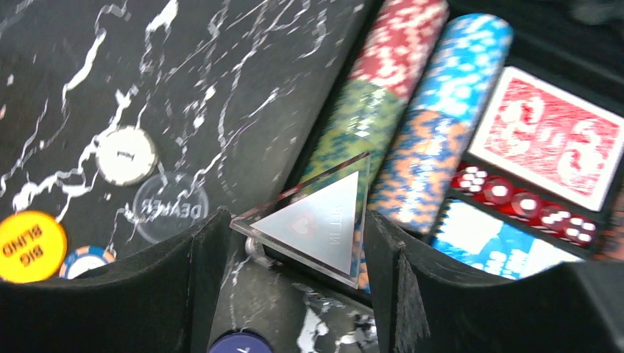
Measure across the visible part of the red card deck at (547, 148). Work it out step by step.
Actual size ≈ 6.7 cm
Opposite edges: (531, 183), (573, 94)
Size in the image = sqrt((573 - 531)^2 + (183 - 94)^2) = 98 px
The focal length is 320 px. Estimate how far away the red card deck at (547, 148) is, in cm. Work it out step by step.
Depth = focal length * actual size / size in the image = 320 * 6.7 / 98 = 21.9 cm
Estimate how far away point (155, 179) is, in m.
0.224
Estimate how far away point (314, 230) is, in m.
0.152
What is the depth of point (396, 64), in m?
0.186
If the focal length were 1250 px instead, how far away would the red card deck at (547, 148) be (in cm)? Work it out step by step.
Depth = focal length * actual size / size in the image = 1250 * 6.7 / 98 = 85.5 cm
